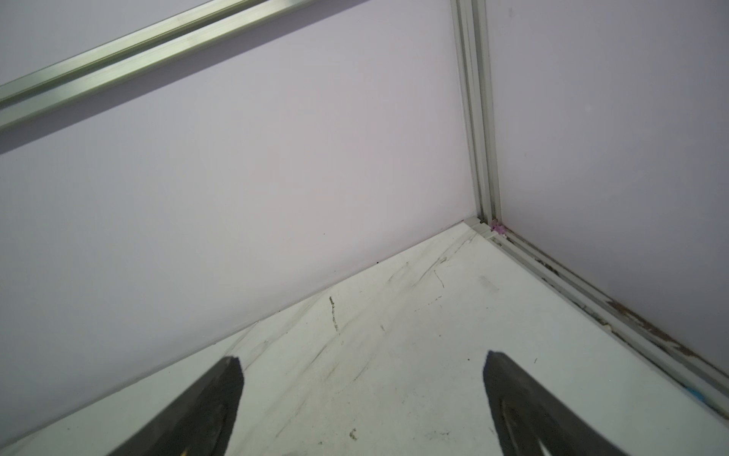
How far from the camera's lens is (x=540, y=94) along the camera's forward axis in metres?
0.297

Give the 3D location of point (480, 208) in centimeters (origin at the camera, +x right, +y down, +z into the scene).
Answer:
(22.9, -2.2, 48.6)

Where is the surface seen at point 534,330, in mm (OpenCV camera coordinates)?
(199, 117, 291)

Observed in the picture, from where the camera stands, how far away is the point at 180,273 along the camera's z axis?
0.411 m

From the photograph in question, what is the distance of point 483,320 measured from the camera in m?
0.319

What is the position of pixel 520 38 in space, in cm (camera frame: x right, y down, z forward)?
(18.3, -19.4, 29.1)

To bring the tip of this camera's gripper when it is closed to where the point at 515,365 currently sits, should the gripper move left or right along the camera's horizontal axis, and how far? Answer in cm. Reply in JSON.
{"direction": "right", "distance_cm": 5.1}

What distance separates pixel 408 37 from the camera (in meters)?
0.352

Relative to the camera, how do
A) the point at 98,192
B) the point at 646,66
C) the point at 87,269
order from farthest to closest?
1. the point at 87,269
2. the point at 98,192
3. the point at 646,66

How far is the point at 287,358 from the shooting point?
0.374 metres

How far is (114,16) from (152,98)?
76 millimetres

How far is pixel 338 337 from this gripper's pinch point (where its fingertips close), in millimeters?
300

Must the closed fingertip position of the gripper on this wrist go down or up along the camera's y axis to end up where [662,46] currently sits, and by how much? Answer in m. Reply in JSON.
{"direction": "up", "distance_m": 0.170}

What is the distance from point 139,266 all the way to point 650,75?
622 mm

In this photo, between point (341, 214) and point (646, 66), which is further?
point (341, 214)

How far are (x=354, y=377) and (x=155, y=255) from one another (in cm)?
34.1

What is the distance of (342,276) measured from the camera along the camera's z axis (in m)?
0.486

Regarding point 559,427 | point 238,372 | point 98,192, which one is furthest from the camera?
point 98,192

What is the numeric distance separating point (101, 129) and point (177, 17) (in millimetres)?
162

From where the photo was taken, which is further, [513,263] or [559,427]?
[513,263]

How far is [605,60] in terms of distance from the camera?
0.224m

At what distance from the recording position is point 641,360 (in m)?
0.239

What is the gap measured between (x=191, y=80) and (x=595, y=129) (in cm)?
45.2

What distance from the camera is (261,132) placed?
356mm

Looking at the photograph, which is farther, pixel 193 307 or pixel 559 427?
pixel 193 307

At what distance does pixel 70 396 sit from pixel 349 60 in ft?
2.338

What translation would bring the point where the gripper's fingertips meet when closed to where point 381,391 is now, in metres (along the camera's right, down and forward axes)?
(0.026, 0.134, 0.200)
